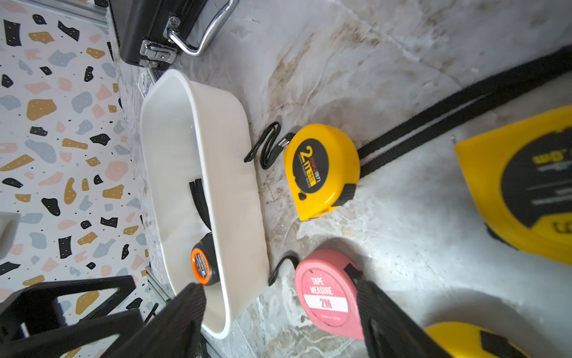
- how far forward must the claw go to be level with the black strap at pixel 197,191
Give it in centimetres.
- About 20 cm, forward only.
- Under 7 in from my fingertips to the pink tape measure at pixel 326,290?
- Yes
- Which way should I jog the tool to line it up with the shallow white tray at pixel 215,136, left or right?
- left
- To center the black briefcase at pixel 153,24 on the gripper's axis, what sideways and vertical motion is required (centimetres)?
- To line the gripper up with the black briefcase at pixel 153,24 in its own frame, it should move 15 cm to the left and 13 cm up.
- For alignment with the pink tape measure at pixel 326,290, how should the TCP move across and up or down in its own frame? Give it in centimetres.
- The in-plane displacement from the gripper axis to the pink tape measure at pixel 326,290 amounts to 3 cm to the right and 5 cm down.
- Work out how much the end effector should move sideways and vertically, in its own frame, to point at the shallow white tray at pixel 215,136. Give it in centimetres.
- Shift 6 cm to the left and 4 cm up.
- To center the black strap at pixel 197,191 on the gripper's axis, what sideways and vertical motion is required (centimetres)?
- Aligning the claw with the black strap at pixel 197,191 in the gripper's own frame takes 13 cm to the left and 7 cm down.
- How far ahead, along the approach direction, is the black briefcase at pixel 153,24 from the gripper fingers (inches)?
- Looks like 9 in.
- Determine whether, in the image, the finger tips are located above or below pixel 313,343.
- The finger tips appear above pixel 313,343 in the image.
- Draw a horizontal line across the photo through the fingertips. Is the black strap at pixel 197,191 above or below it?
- In the photo, the black strap at pixel 197,191 is above the fingertips.
